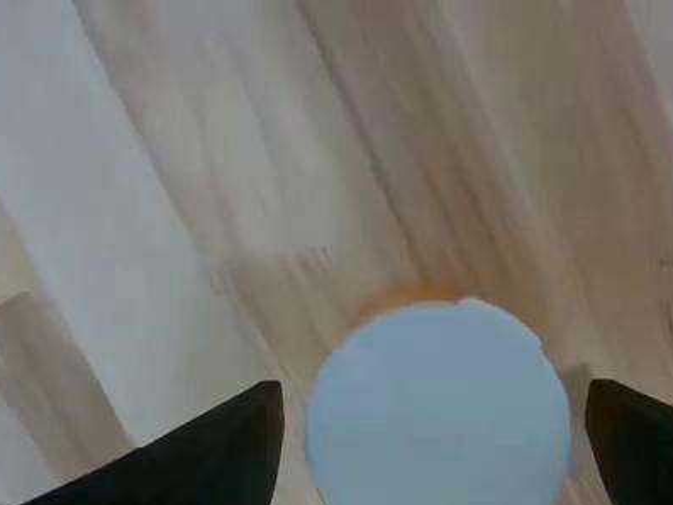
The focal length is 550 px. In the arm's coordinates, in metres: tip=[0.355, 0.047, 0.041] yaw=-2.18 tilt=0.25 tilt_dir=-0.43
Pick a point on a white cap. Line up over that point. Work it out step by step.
White cap: at (441, 426)
Spot straight below the gripper: (441, 406)
Error right in the image ~ -0.001 m
Error up in the image ~ 0.002 m
Image right, in the arm's axes = (cos(yaw), sin(yaw)) = (cos(-2.18), sin(-2.18)) = (-0.572, -0.820)
Image up, in the arm's axes = (-sin(yaw), cos(yaw)) = (0.820, -0.572)
Move = error right * image right + error up * image up = -0.001 * (-0.572, -0.820) + 0.002 * (0.820, -0.572) = (0.002, 0.000) m
New position = tip + move = (0.355, 0.047) + (0.002, 0.000) = (0.357, 0.047) m
Length of the move = sqrt(0.002**2 + 0.000**2) = 0.002 m
Lined up already (within 0.02 m)? 0.002 < 0.02, so yes
